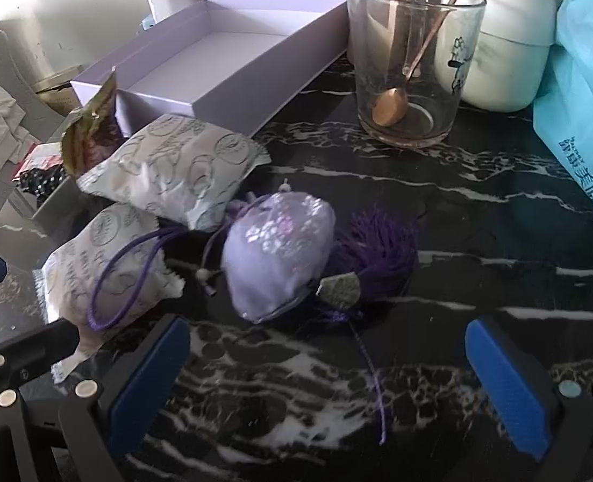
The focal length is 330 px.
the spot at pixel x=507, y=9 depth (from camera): 14.9 cm
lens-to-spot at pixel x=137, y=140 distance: 17.3 cm
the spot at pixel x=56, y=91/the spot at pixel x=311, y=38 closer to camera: The spot at pixel x=311, y=38
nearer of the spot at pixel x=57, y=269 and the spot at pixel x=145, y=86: The spot at pixel x=57, y=269
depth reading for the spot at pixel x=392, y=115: 20.0 cm
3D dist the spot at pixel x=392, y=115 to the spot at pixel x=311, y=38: 12.0 cm
